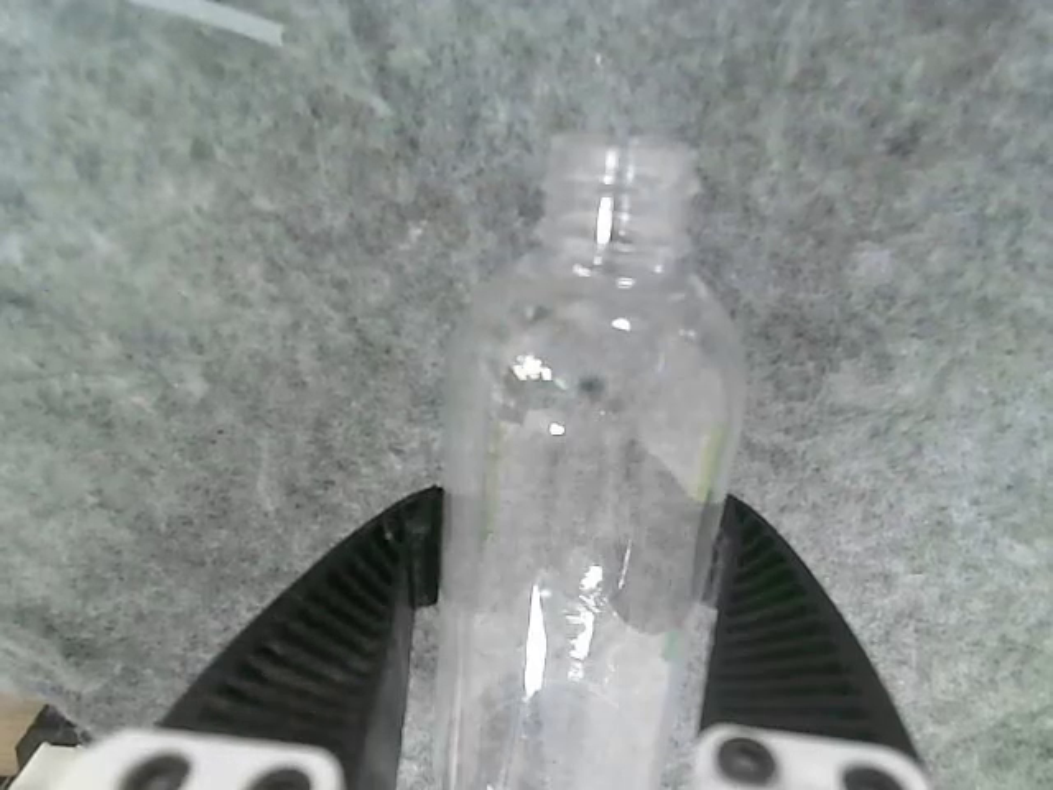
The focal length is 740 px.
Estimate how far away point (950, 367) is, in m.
0.151
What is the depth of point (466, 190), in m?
0.131
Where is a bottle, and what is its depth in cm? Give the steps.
Position in the image: (598, 394)
Edges: (444, 460), (727, 470)
Apparent size = sqrt((727 - 444)**2 + (470 - 460)**2) = 283 px
Real size ~ 5.6 cm
Depth = focal length * real size / apparent size = 740 * 5.6 / 283 = 14.6 cm
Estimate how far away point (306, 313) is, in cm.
13.8
